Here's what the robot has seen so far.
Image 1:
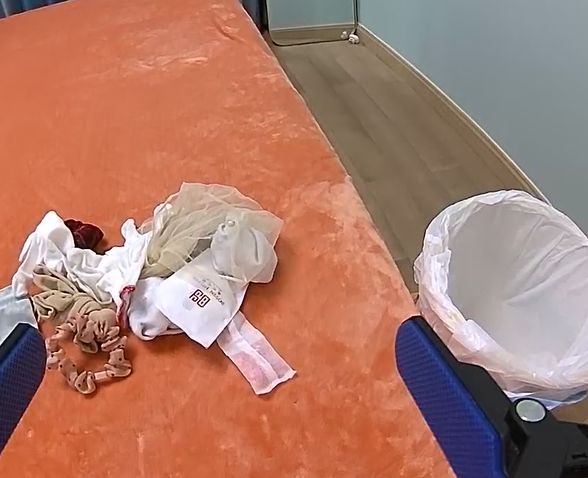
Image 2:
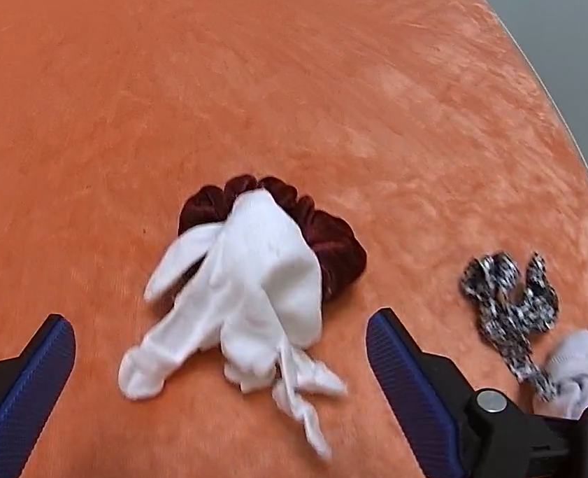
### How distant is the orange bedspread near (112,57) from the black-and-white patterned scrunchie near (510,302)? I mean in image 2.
About 11.7 inches

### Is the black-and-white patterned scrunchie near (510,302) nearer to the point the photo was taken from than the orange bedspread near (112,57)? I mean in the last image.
Yes

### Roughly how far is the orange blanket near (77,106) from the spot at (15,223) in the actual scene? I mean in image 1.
About 12.0 inches

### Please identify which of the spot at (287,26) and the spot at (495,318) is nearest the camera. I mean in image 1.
The spot at (495,318)

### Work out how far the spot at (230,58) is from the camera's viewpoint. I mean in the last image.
About 11.2 inches

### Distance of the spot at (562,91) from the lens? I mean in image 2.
About 47.7 inches

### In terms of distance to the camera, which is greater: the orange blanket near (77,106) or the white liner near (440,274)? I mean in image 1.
The orange blanket

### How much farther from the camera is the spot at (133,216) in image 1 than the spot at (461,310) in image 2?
10.3 inches

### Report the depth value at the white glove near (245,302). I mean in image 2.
About 6.1 inches

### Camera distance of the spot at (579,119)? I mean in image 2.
About 45.3 inches

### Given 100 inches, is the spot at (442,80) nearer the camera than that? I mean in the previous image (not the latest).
Yes

